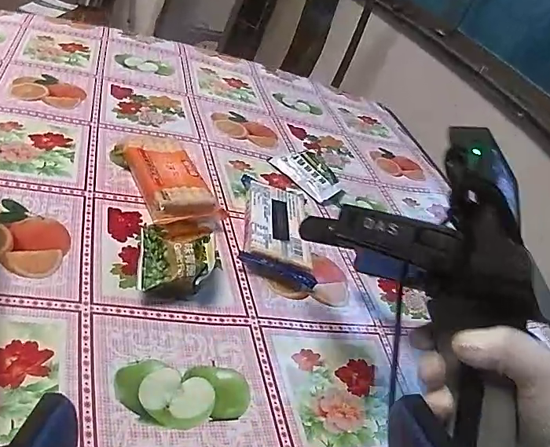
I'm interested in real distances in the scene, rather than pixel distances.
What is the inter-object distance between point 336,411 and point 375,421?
33 millimetres

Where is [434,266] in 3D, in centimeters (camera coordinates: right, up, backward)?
(9.0, -2.3, -26.2)

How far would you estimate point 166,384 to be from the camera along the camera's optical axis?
275mm

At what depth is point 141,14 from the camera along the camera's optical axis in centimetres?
222.0

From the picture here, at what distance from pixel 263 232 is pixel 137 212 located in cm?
10.5

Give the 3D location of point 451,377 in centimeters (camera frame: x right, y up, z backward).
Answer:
(10.6, -8.9, -26.4)

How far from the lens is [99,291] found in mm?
306

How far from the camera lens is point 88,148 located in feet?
1.399

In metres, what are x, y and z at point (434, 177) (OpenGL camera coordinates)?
(0.239, 0.071, -0.699)

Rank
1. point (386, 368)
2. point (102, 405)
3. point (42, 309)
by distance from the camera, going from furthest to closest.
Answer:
point (386, 368) → point (42, 309) → point (102, 405)

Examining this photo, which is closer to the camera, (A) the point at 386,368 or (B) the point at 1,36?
(A) the point at 386,368

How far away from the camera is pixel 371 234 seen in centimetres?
28.1

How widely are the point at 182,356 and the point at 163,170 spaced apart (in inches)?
7.00

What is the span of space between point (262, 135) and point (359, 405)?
36.9cm

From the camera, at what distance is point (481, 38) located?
5.250ft

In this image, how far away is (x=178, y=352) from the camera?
297 millimetres

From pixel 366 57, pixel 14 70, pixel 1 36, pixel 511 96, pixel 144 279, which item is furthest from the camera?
pixel 366 57

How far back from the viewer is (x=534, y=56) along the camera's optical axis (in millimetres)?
1397

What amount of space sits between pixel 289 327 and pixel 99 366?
147 millimetres

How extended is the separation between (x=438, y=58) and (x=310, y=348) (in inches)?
60.86

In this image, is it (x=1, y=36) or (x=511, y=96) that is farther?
(x=511, y=96)

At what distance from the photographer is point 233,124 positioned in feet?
1.928

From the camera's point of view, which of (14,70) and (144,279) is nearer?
(144,279)
